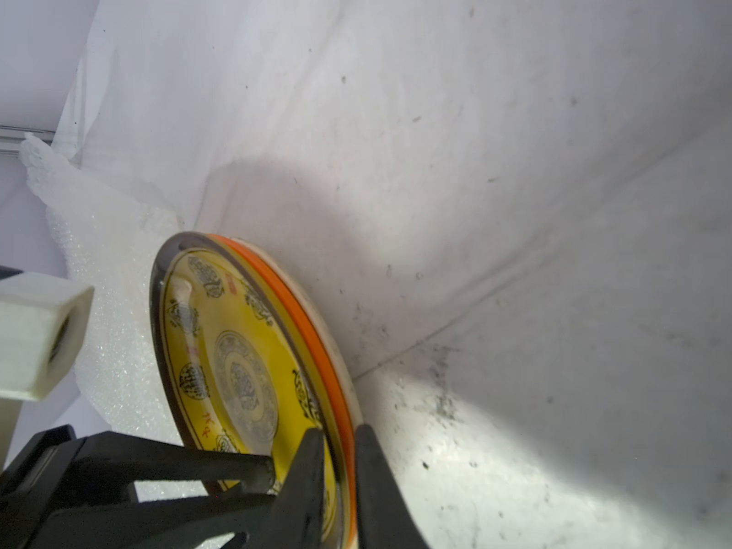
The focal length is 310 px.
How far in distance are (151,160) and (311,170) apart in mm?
172

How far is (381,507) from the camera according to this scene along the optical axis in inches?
2.57

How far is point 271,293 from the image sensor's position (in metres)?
0.11

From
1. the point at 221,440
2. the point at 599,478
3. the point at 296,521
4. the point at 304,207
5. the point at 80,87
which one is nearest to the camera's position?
the point at 296,521

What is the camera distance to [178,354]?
0.584 ft

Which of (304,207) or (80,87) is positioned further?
(80,87)

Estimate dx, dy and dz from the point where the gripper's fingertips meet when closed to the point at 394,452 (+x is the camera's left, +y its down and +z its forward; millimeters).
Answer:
(-20, 14, 26)

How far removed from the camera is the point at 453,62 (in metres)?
0.09

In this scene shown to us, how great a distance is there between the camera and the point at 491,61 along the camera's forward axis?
8.0 centimetres

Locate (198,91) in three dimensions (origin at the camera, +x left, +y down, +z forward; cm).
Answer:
(9.4, -9.5, 16.1)

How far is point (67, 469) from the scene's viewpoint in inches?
3.82

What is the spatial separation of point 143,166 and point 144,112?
3.9 centimetres

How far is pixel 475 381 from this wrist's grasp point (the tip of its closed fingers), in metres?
0.05

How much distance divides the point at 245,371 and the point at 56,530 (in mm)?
81

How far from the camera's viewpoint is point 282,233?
137 millimetres

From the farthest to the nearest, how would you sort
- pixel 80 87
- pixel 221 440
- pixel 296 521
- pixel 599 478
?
pixel 80 87, pixel 221 440, pixel 599 478, pixel 296 521

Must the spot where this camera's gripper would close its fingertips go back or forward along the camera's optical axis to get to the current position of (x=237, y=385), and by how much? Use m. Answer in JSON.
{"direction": "forward", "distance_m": 0.067}

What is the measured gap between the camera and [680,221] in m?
0.07

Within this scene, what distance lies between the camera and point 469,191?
0.09m

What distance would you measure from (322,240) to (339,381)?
5.1 cm

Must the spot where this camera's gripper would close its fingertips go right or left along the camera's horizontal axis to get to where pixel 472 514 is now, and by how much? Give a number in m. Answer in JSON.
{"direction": "right", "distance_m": 0.044}

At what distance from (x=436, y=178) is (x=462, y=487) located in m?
0.09

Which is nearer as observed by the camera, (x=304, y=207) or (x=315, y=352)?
(x=315, y=352)

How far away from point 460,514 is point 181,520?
0.10 metres

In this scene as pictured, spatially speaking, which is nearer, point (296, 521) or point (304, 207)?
point (296, 521)

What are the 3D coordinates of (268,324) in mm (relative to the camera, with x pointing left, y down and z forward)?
(45, 21, 135)

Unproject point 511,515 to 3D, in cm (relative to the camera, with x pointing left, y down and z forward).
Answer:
(-4.3, 6.7, 9.8)
